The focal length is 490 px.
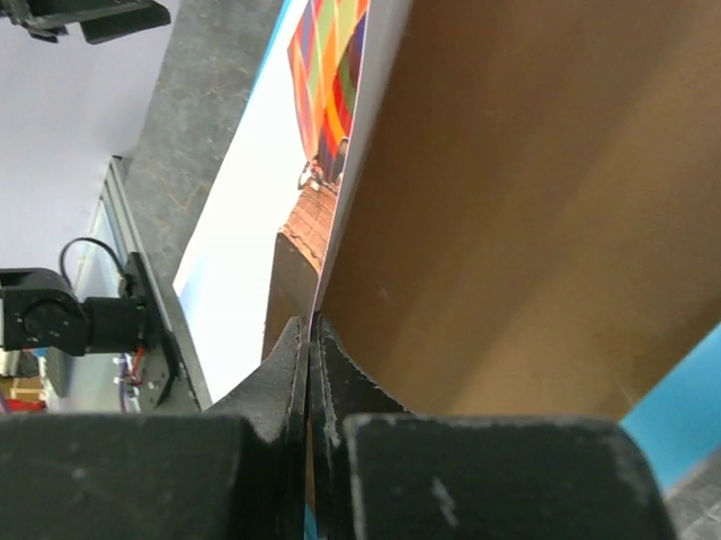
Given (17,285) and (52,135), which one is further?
(52,135)

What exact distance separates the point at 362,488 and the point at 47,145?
30.80 inches

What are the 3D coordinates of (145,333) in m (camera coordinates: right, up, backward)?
(-0.236, -0.070, -0.513)

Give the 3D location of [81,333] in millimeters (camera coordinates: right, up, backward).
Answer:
(-277, -63, -459)

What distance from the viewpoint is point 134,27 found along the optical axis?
41.4 centimetres

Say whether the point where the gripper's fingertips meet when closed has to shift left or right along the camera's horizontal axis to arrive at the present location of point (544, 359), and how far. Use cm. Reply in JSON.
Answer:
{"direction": "right", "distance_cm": 8.9}

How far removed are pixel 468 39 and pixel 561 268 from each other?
121 mm

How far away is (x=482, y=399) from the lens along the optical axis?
0.221 meters

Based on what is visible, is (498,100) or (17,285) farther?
(17,285)

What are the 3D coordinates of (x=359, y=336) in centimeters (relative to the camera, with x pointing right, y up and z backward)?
(-0.1, -3.8, -27.8)

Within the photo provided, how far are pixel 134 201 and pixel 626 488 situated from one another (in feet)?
2.186

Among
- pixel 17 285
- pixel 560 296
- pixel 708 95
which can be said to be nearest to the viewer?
pixel 708 95

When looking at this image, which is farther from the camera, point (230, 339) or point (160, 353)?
point (160, 353)

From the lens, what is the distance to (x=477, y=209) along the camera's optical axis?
231 millimetres

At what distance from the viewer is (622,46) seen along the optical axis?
192mm

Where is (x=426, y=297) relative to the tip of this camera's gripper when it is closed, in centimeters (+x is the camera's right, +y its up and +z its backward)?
(4.8, 0.3, -9.9)

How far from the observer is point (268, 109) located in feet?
1.233

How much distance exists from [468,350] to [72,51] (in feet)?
2.110

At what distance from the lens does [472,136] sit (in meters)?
0.236

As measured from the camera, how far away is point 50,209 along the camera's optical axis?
2.320 feet

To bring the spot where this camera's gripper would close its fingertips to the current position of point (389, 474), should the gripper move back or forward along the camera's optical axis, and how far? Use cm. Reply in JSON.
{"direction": "back", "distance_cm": 11.6}

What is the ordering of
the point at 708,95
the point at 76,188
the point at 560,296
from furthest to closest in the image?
the point at 76,188 > the point at 560,296 > the point at 708,95

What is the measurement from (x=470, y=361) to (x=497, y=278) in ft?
0.131

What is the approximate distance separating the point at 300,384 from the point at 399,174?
0.628 ft

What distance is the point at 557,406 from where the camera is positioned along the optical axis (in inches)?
7.80

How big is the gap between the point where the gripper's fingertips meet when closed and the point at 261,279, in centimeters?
22.4

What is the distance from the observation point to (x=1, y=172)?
2.088 feet
